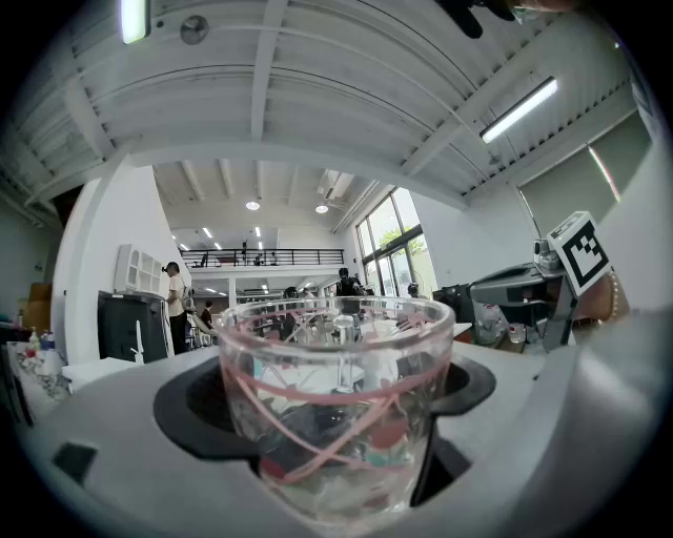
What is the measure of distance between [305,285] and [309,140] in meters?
8.370

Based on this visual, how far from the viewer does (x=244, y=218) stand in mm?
6537

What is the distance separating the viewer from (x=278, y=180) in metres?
5.887

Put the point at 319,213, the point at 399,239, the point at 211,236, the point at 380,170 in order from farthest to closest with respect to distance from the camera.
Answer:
the point at 319,213, the point at 211,236, the point at 399,239, the point at 380,170

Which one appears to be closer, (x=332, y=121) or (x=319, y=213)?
(x=332, y=121)

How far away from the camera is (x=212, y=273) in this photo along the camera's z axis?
18.233 feet

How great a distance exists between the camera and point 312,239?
7908 millimetres

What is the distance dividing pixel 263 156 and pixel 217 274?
19.997 feet

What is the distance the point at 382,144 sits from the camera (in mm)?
1621

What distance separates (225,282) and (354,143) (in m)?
7.012

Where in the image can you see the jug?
(334,399)

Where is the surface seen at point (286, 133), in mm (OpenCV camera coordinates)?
(-493, -1382, 1328)

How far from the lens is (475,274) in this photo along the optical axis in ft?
8.756

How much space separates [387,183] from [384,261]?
13.925 ft

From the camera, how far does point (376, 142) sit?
1.588 metres

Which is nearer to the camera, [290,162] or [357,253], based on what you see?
[290,162]

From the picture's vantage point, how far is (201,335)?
10.636ft

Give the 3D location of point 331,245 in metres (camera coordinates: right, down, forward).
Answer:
(-0.109, -1.086, 8.267)
